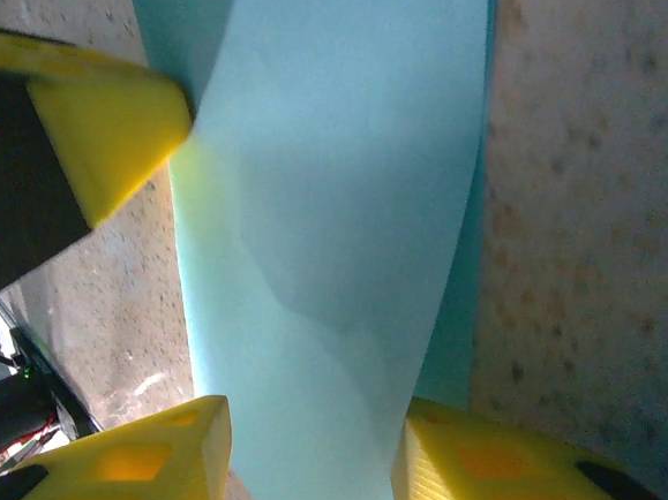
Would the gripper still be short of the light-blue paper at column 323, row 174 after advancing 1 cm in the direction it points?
Yes
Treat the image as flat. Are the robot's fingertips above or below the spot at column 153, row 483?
Above
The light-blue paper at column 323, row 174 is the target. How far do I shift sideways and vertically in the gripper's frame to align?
Right 0.3 cm, then up 4.4 cm
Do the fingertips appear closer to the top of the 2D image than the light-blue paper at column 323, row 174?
No
